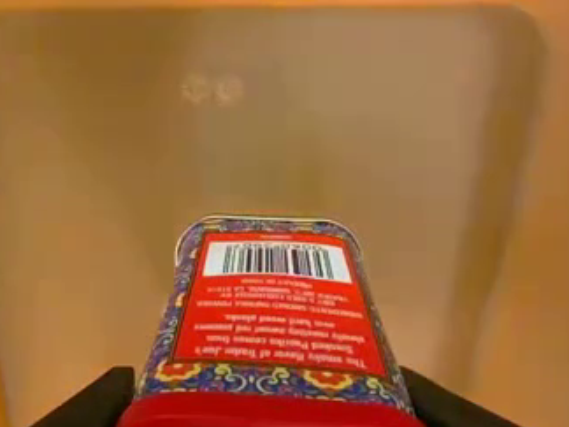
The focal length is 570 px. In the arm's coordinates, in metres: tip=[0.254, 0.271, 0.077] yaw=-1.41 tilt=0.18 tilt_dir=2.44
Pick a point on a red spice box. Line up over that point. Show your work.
Red spice box: pixel (273, 322)
Spot straight below the gripper: (259, 390)
Gap right in the picture ≈ 0.002 m
Gap up in the picture ≈ 0.019 m
Picture right, in the arm's axes = (cos(yaw), sin(yaw)) = (cos(-1.41), sin(-1.41)) = (0.160, -0.987)
Picture up, in the arm's axes = (-sin(yaw), cos(yaw)) = (0.987, 0.160)
Move = gap right × picture right + gap up × picture up = 0.002 × (0.160, -0.987) + 0.019 × (0.987, 0.160) = (0.019, 0.001) m
New position = tip + move = (0.254, 0.271) + (0.019, 0.001) = (0.273, 0.272) m
Length of the move = √(0.019² + 0.001²) = 0.019 m
Lined up before the move (within 0.02 m)? 0.019 < 0.02, so yes
